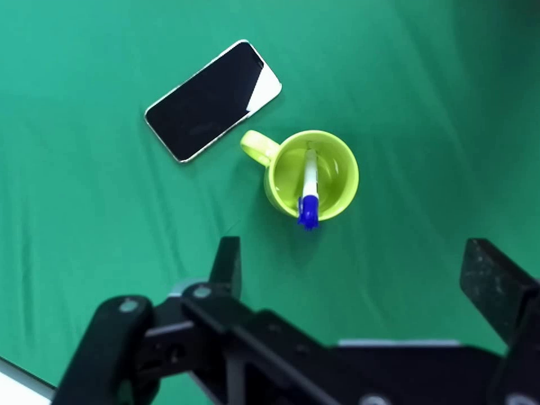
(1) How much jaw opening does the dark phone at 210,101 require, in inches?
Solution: My estimate is 2.9 inches.
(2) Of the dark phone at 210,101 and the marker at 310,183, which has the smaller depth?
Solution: The marker is closest.
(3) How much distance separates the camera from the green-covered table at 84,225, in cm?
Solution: About 45.7 centimetres.
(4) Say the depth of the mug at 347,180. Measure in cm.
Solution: About 40.9 centimetres.
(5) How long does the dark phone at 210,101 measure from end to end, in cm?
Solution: Somewhere around 14.9 centimetres.
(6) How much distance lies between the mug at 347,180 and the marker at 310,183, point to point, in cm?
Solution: Around 3.8 centimetres, point to point.
